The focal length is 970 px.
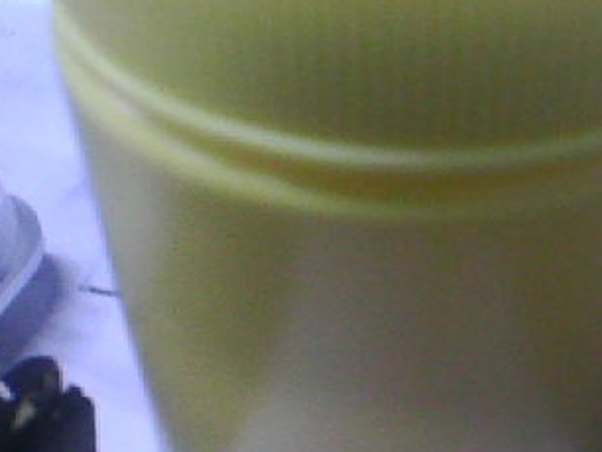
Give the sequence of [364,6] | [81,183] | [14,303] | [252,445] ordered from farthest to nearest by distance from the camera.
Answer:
[81,183]
[14,303]
[252,445]
[364,6]

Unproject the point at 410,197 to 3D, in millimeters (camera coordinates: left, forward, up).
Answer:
(-9, 81, 2)

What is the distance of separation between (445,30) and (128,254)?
4.3 cm

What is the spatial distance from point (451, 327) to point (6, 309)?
182 millimetres

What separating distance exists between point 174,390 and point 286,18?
0.05 meters

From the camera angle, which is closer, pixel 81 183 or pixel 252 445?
pixel 252 445

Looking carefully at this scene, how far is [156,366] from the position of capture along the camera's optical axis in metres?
0.11

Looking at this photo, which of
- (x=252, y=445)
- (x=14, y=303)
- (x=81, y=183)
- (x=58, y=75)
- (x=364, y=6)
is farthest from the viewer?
(x=58, y=75)

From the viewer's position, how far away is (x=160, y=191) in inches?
3.49

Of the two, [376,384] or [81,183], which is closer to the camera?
[376,384]

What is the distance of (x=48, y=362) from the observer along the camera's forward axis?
111mm

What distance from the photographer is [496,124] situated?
0.261ft

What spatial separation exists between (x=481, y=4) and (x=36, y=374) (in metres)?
0.06

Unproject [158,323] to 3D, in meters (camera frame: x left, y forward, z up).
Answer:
(0.015, 0.104, -0.010)

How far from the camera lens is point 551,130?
8.2cm

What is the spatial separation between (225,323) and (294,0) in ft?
0.11

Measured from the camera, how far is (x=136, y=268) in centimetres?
10.1

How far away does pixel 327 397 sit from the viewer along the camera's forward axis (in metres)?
0.10

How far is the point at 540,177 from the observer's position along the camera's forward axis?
0.08 metres

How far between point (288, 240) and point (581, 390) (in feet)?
0.13

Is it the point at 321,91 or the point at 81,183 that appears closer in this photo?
the point at 321,91

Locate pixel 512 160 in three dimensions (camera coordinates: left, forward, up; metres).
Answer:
(-0.018, 0.082, 0.006)

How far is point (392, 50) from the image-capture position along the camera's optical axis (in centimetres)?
7.5
